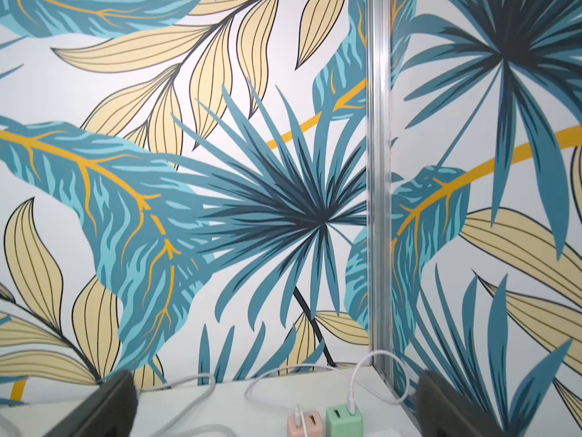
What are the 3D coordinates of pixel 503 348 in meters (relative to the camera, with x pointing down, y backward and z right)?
(0.136, -0.337, 0.238)

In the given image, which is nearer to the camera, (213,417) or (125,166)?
(213,417)

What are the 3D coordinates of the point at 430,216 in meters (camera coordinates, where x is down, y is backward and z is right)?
(-0.003, -0.452, 0.210)

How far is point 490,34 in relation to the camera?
13.01 inches

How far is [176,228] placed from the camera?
53.4cm

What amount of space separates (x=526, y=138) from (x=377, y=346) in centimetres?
44.7

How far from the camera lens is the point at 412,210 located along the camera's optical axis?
496 mm

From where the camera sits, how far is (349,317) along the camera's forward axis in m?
0.613

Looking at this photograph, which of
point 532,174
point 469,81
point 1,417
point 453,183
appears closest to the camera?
point 532,174

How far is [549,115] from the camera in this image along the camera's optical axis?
0.274 m

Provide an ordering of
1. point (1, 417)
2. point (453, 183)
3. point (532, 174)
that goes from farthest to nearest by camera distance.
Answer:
1. point (1, 417)
2. point (453, 183)
3. point (532, 174)

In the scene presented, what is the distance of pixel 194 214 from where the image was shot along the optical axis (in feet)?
1.766

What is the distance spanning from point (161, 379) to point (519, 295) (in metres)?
0.585

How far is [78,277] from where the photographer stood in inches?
19.89

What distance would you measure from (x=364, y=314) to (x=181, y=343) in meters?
0.376

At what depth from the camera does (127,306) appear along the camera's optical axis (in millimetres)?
527

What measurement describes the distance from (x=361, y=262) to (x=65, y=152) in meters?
0.586

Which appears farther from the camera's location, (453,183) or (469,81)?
(453,183)

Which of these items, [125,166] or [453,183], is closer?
[453,183]

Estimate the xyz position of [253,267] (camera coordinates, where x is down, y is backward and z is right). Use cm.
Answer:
(9.1, -56.8, -7.6)

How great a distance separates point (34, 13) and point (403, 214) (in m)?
0.700

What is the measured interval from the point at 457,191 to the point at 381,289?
10.35 inches

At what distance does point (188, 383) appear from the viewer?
1.824ft
